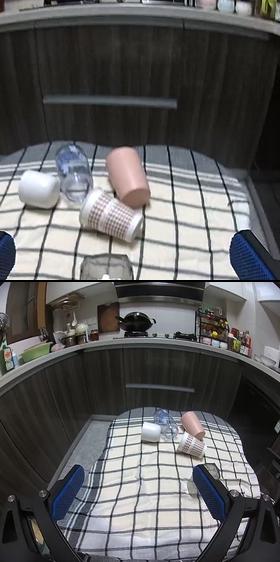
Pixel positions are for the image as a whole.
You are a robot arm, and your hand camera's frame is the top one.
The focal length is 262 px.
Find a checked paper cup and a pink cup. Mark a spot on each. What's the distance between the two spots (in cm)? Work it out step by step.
Checked paper cup: at (111, 215), depth ≈ 41.6 cm
Pink cup: at (127, 182), depth ≈ 48.7 cm
Offset across the image ≈ 5.5 cm
Depth offset = 48.7 − 41.6 = 7.1 cm
Distance = √(offset across the image² + depth offset²) = √(5.5² + 7.1²) = 9.0 cm
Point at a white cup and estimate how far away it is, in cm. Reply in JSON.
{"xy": [39, 189], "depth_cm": 46.5}
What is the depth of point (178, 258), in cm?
40.3
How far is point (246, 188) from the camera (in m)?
1.192
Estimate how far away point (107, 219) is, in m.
0.415
